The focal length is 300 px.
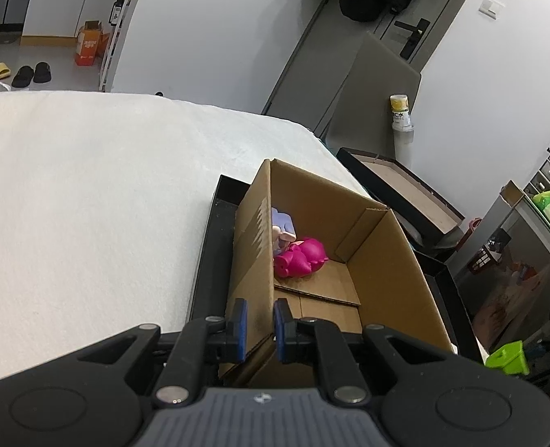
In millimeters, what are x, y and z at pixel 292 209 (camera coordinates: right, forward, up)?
(19, 325, 15)

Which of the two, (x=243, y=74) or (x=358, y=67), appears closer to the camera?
(x=358, y=67)

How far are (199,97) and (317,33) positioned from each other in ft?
2.426

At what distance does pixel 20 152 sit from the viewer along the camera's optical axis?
0.900 feet

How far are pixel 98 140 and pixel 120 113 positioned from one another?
3.92 inches

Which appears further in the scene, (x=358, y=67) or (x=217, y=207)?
(x=358, y=67)

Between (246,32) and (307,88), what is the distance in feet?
1.429

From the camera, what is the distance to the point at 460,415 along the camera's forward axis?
4.4 centimetres

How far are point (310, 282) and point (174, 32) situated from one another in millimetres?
1399

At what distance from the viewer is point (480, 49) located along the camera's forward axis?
0.784 m

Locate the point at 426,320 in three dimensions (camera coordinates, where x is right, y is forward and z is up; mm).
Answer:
(126, 220, -78)

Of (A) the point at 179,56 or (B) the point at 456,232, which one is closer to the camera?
(B) the point at 456,232

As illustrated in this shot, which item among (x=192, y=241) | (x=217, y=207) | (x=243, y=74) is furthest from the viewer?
(x=243, y=74)

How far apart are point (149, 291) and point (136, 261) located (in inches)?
1.36

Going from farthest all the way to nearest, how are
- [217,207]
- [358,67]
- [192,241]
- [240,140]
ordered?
1. [358,67]
2. [240,140]
3. [217,207]
4. [192,241]

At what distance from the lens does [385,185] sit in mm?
690

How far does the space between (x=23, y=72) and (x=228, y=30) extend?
116.0cm

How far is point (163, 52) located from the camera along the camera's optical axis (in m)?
1.237

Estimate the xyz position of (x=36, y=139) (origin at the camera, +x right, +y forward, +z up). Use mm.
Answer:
(-315, 302, 116)

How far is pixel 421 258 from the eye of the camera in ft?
1.496

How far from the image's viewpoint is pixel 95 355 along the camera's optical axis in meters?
0.069

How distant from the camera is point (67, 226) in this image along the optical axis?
243 mm

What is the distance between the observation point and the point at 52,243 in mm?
221
